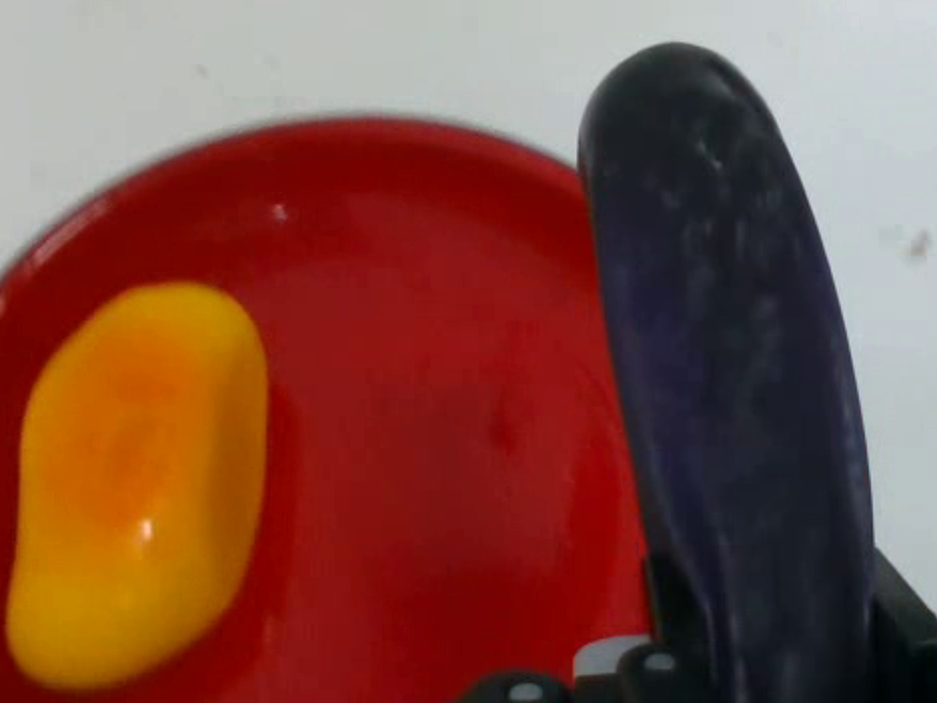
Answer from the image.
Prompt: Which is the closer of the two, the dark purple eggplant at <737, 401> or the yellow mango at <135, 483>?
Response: dark purple eggplant

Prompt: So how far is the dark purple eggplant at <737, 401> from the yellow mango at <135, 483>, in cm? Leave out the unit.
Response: 20.6

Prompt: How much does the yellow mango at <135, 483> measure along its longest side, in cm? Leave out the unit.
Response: 11.4

